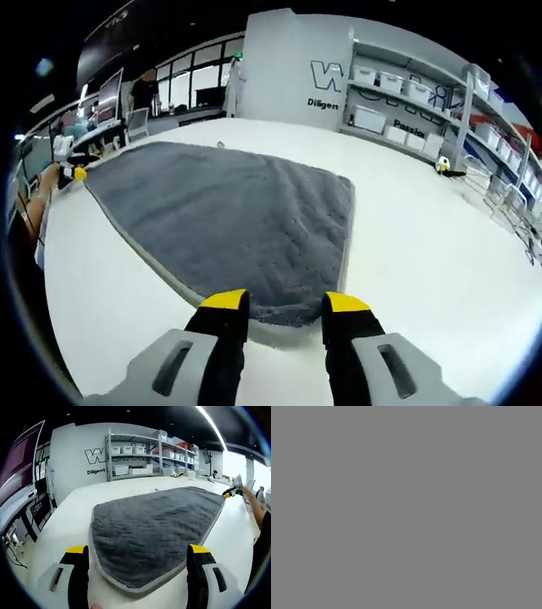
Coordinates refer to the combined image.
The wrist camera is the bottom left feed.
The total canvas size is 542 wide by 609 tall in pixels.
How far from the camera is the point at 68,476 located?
1.810 m

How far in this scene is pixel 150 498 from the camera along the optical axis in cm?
36.8

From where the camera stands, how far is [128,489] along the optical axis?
0.558 m

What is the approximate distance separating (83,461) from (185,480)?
2495 mm

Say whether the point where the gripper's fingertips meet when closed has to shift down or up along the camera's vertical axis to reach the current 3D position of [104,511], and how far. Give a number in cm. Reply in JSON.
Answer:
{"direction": "up", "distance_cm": 3.7}

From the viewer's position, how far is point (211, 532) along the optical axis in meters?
0.163

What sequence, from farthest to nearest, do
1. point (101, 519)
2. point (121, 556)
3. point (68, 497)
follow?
point (68, 497)
point (101, 519)
point (121, 556)

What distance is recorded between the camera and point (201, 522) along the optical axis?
19.4 centimetres

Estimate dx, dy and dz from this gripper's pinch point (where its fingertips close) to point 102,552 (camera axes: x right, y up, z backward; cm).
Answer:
(-5.7, -2.7, -0.9)

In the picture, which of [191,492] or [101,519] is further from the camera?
[191,492]

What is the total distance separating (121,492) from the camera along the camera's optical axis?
500 mm

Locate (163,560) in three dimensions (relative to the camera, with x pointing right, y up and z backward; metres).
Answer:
(0.040, -0.083, -0.117)

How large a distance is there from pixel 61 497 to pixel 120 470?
1869mm

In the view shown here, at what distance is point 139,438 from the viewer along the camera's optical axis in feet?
6.792

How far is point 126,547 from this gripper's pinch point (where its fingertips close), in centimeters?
3.4

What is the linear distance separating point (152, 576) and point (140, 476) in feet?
10.021

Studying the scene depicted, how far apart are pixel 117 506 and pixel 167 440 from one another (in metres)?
3.294

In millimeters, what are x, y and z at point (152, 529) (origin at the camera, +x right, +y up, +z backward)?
(33, -49, -191)

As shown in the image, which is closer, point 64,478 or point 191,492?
point 191,492

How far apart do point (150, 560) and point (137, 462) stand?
308.7 cm

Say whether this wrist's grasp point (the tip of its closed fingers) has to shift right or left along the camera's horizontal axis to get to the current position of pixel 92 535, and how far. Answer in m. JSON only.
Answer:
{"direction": "left", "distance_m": 0.091}

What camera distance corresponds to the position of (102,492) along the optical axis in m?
0.533

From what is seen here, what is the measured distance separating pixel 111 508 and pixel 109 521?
74 millimetres

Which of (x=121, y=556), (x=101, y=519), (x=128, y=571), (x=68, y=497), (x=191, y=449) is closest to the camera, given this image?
(x=128, y=571)

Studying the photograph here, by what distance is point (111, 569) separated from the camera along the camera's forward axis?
4.13 inches

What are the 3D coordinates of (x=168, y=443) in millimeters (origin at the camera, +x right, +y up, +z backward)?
(1049, 2174, -2349)

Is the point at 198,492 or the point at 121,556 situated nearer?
the point at 121,556
